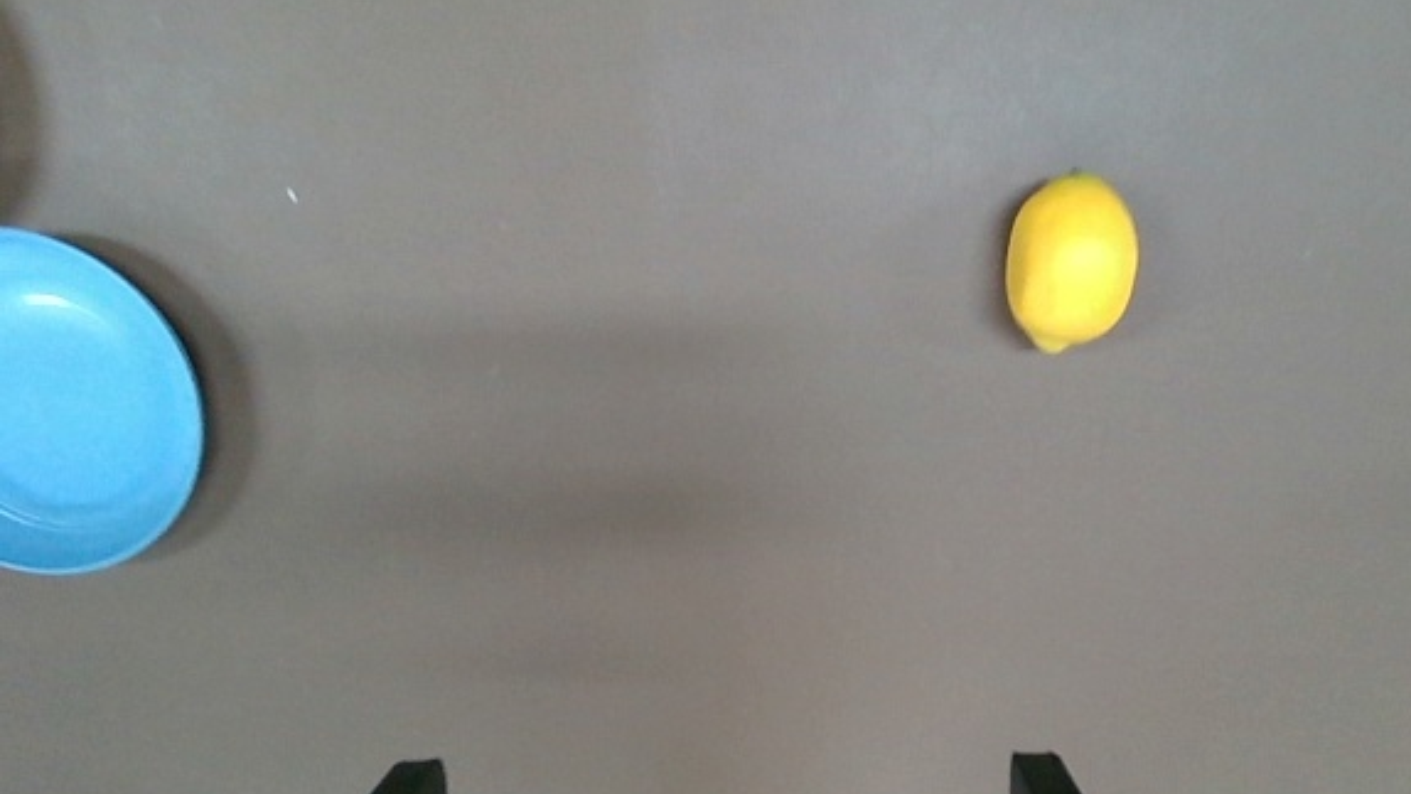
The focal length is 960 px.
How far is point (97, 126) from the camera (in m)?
0.512
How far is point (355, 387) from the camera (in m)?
0.544
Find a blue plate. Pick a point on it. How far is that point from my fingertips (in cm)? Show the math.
Where the fingertips would meet: pixel (730, 773), depth ≈ 16.4 cm
Blue plate: pixel (79, 406), depth ≈ 53.9 cm
Ahead = object depth - fingertip depth = 53.9 - 16.4 = 37.5 cm
Right of the fingertips ≈ -39.7 cm
Down from the fingertips ≈ -7.1 cm
Distance = sqrt(ahead^2 + right^2 + down^2) = sqrt(37.5^2 + (-39.7)^2 + (-7.1)^2) = 55.1 cm
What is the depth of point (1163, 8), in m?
0.487
